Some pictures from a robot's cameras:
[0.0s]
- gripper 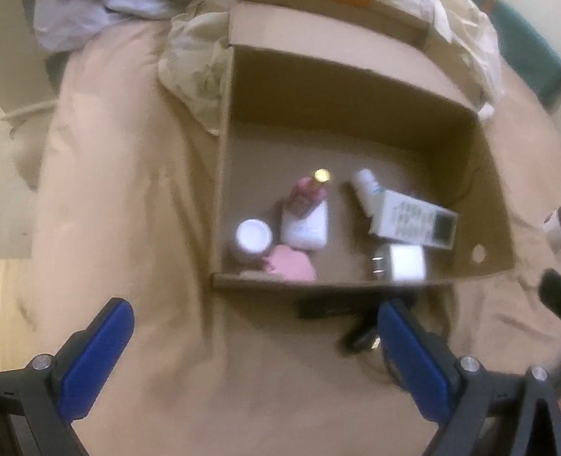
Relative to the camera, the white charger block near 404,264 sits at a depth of 26.8 cm.
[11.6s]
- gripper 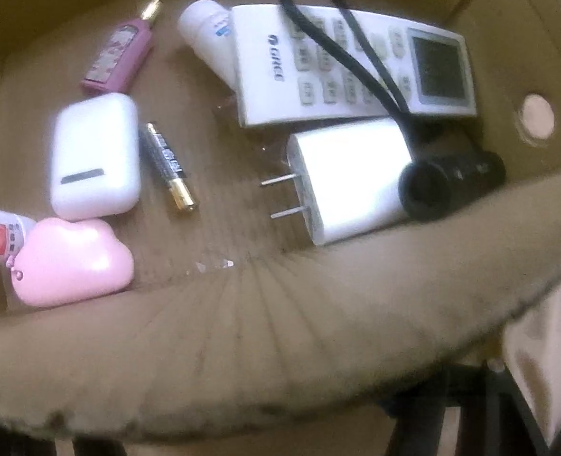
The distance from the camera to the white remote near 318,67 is 8.2 cm.
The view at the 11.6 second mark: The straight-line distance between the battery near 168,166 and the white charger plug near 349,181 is 6.9 cm.
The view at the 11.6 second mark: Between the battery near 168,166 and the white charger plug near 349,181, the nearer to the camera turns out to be the white charger plug.
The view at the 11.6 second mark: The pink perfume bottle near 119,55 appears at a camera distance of 10.8 cm.
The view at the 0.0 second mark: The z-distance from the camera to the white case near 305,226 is 26.2 cm.
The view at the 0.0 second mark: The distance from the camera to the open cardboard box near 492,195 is 25.4 cm.
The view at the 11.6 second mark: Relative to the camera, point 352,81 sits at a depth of 8.7 cm.
